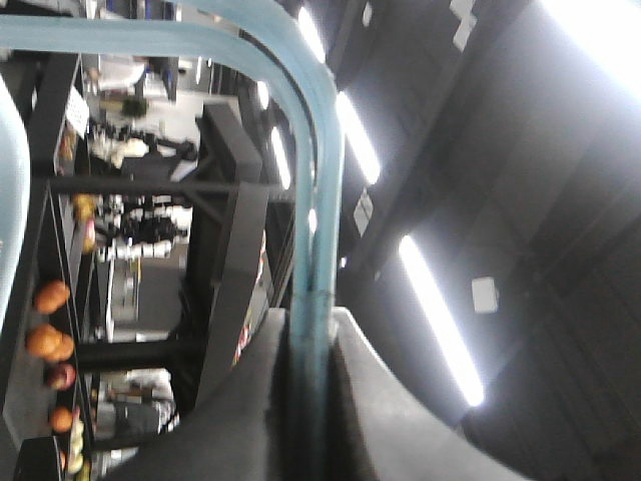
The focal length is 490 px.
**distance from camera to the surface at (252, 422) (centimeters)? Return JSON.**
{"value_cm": 7.2}

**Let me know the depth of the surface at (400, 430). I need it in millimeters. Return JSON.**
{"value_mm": 71}

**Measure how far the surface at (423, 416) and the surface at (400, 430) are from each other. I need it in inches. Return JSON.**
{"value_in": 0.3}

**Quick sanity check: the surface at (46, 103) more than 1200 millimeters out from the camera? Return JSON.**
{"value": true}

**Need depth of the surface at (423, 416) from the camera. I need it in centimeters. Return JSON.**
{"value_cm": 7.6}

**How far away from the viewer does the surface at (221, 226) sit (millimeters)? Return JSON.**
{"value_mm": 1597}

